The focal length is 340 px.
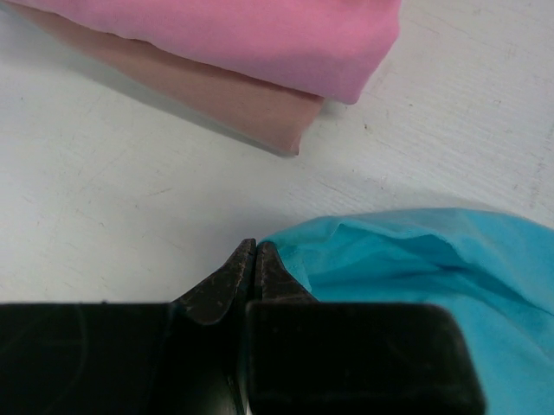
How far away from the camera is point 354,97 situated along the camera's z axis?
0.180 metres

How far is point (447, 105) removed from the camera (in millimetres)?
211

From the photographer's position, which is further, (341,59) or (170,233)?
(170,233)

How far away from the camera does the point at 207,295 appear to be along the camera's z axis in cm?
8.6

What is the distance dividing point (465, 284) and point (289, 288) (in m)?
0.147

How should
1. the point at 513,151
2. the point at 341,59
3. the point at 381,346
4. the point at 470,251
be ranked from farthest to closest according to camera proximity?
1. the point at 513,151
2. the point at 470,251
3. the point at 341,59
4. the point at 381,346

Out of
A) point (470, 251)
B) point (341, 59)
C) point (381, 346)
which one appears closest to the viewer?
point (381, 346)

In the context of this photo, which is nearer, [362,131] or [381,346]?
[381,346]

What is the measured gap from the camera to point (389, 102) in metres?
0.213

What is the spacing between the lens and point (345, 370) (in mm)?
30

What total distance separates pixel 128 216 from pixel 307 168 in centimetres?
11.8

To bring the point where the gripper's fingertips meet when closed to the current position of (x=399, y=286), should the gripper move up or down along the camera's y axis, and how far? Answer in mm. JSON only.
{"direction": "down", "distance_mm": 27}

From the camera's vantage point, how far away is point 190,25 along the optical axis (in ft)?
0.474

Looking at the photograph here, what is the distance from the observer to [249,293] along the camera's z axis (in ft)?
0.303

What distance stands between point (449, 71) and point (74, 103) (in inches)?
9.64

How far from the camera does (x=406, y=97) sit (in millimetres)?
213

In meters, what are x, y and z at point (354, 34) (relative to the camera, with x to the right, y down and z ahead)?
(0.038, -0.080, 0.152)

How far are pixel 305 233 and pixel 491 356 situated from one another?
0.395ft

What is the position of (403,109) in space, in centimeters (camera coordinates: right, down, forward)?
(8.4, -6.4, 21.2)

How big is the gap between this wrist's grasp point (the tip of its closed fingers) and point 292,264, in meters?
0.053

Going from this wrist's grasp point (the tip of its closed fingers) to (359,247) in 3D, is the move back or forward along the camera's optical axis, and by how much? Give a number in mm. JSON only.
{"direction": "forward", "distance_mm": 46}

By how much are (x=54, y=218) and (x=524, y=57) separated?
31.6 centimetres

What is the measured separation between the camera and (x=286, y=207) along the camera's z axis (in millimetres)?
211

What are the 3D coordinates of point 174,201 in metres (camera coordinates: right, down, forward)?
(-0.061, -0.006, 0.216)

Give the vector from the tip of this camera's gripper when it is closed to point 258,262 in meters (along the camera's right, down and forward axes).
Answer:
(0.001, 0.001, -0.035)

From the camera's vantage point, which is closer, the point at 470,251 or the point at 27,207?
the point at 470,251
